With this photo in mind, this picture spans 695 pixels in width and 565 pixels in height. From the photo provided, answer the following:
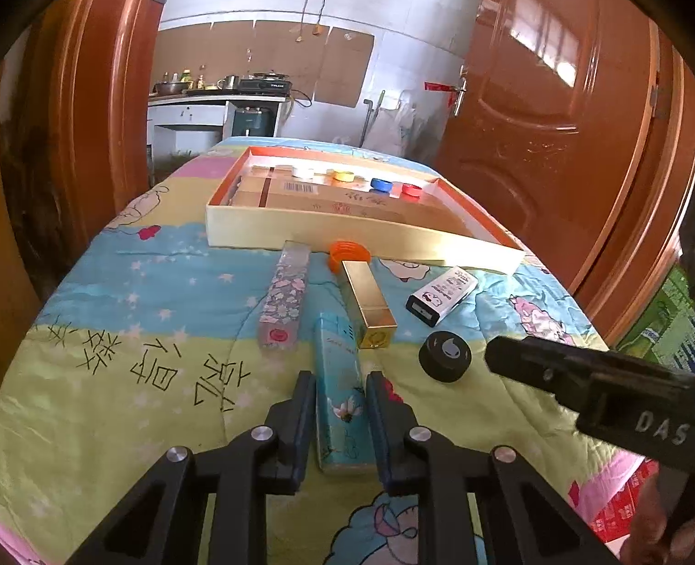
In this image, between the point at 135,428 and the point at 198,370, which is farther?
the point at 198,370

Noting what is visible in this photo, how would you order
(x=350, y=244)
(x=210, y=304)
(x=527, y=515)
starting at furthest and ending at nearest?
(x=350, y=244), (x=210, y=304), (x=527, y=515)

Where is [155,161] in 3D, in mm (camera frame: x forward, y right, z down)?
(1449, -1278, -849)

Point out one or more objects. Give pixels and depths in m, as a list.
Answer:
- long teal box (338,353): 0.131 m
- shallow cardboard tray (345,234): 0.211 m
- gold box (367,303): 0.158 m
- black round cap (444,355): 0.143 m
- white cartoon-printed box (441,296): 0.189 m
- floral box (285,299): 0.143 m

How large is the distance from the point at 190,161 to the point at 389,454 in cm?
45.9

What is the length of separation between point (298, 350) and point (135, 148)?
11.33 inches

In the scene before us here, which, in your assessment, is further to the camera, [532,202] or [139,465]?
[532,202]

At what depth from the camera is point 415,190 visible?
1.274 ft

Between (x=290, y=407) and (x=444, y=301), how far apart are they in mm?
132

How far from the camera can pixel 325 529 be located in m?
0.073

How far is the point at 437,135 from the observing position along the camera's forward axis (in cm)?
152.3

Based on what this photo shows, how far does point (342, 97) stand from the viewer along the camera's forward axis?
1.823 meters

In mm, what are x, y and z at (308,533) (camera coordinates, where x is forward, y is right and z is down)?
(71, -14, 90)

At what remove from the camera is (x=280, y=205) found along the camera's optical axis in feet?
0.842

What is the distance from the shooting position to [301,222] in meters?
0.198

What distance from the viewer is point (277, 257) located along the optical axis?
200 millimetres

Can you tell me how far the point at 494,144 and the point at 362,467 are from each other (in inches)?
38.69

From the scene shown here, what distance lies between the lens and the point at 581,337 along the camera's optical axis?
0.725 ft
